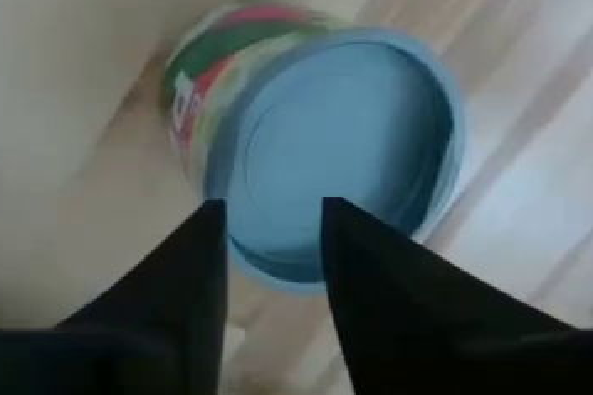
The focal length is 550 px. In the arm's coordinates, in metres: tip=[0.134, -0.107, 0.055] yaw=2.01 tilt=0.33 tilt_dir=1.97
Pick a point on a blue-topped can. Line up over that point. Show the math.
Blue-topped can: pixel (328, 148)
Where the gripper would land: (250, 195)
Offset right in the image ~ 0.019 m
Offset up in the image ~ 0.008 m
Image right, in the arm's axes = (cos(yaw), sin(yaw)) = (cos(2.01), sin(2.01)) = (-0.425, 0.905)
Image up, in the arm's axes = (-sin(yaw), cos(yaw)) = (-0.905, -0.425)
Move = offset right * image right + offset up * image up = 0.019 * (-0.425, 0.905) + 0.008 * (-0.905, -0.425) = (-0.015, 0.014) m
New position = tip + move = (0.134, -0.107) + (-0.015, 0.014) = (0.119, -0.093) m
Distance to move = sqrt((-0.015)**2 + 0.014**2) = 0.021 m
Lined up before the move (within 0.02 m)? 0.021 >= 0.02, so no
